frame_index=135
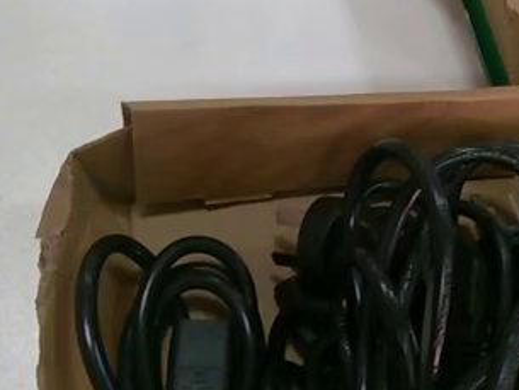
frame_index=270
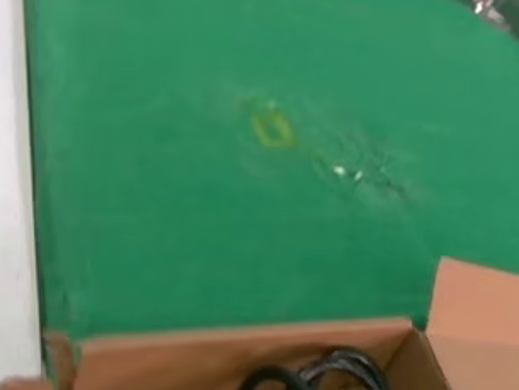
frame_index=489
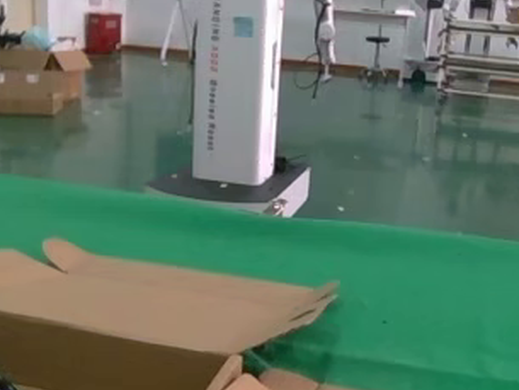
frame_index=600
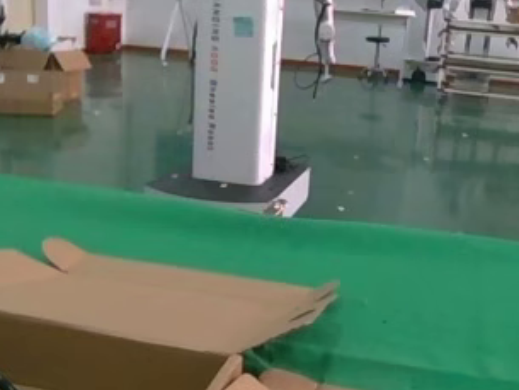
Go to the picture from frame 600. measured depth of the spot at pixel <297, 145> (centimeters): 435.9
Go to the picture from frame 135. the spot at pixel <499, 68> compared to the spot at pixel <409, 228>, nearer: spot at pixel <409, 228>
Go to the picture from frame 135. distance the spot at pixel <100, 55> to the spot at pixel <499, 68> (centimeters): 18.7
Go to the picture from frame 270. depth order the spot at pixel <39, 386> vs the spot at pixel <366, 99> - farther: spot at pixel <366, 99>
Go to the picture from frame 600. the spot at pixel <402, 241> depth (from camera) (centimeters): 76.9
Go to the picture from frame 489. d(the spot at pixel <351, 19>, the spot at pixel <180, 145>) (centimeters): 301.3
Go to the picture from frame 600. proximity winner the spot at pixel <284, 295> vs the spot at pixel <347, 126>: spot at pixel <284, 295>
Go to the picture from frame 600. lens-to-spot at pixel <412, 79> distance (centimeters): 641.3
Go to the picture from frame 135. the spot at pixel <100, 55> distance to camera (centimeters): 31.4
